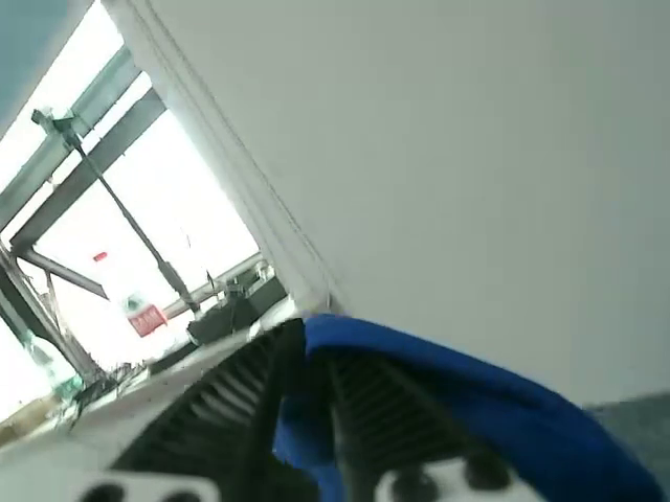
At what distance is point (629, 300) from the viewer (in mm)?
513

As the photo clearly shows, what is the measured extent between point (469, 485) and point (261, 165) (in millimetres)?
607

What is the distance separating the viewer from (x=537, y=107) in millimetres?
489

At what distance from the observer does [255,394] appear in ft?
0.327

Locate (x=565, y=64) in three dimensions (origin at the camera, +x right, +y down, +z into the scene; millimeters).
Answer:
(229, -185, 467)

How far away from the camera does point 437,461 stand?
0.081m

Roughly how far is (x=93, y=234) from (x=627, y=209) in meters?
1.180

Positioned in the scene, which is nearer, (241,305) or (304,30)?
(304,30)

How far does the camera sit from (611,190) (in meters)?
0.486

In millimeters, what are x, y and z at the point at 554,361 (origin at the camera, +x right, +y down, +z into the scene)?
(266, 132, 570)

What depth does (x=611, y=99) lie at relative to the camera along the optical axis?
461 millimetres

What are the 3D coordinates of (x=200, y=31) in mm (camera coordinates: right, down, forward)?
(-174, -289, 623)

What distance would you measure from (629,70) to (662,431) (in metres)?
0.360

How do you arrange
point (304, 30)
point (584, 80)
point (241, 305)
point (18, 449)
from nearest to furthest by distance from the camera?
point (584, 80), point (304, 30), point (241, 305), point (18, 449)

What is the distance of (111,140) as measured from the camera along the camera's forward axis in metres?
1.113

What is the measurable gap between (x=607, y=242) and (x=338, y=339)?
1.583 ft

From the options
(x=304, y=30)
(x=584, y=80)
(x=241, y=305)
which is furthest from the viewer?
(x=241, y=305)

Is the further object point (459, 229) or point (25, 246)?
point (25, 246)

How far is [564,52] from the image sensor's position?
1.523 feet

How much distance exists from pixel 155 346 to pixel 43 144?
579 millimetres

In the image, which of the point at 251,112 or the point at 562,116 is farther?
the point at 251,112

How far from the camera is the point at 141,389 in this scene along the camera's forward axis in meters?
0.898

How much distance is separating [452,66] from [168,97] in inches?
15.63
